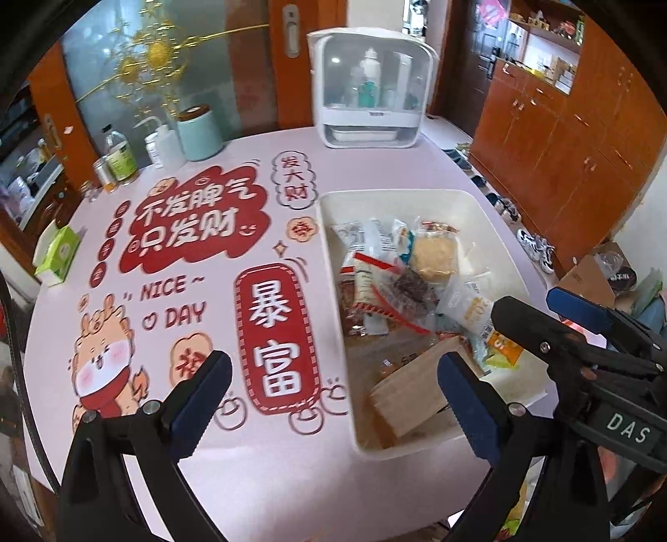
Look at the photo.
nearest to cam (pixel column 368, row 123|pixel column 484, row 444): pixel column 484, row 444
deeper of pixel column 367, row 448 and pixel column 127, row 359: pixel column 127, row 359
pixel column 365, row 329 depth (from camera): 0.27 meters
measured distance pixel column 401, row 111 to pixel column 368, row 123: 0.08 meters
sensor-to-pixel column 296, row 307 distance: 0.34 meters
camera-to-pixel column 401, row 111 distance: 0.46 meters
